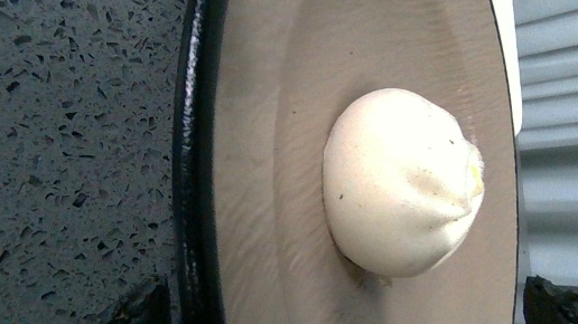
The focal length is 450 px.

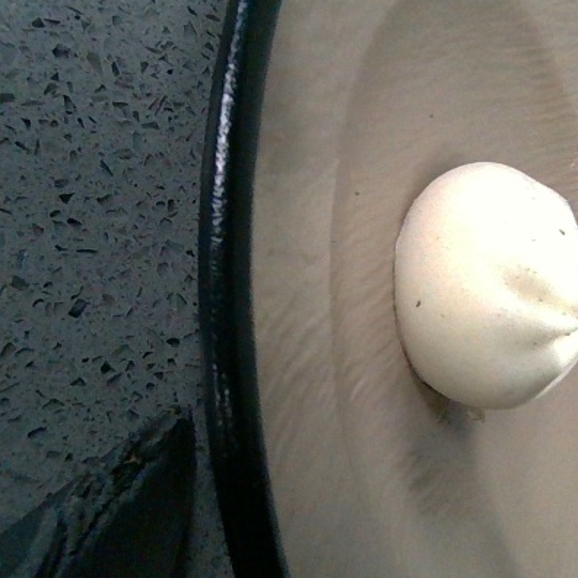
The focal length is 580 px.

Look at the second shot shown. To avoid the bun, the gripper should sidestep left.
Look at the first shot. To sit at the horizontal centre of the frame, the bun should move left.
